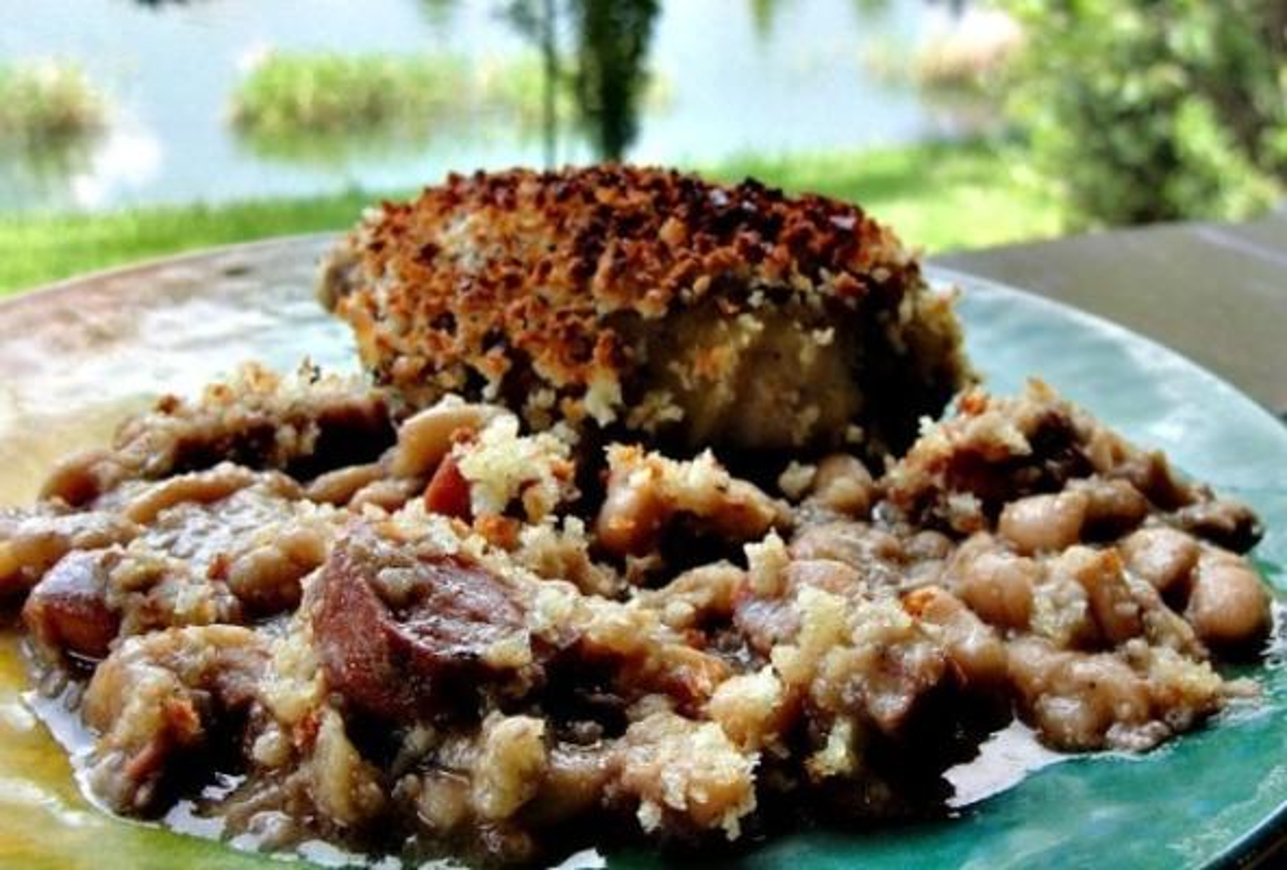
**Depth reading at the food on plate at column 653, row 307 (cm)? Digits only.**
41.2

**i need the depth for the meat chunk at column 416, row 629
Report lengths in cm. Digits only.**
36.1

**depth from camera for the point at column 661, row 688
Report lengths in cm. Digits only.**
36.6

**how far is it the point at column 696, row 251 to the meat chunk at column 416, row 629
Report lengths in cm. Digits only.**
8.9

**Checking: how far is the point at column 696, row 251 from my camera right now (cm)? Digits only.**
41.7

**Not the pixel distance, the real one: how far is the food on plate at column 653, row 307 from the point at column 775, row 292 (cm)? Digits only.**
2.1

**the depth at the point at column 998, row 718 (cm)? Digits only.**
37.3

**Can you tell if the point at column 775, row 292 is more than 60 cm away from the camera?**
no

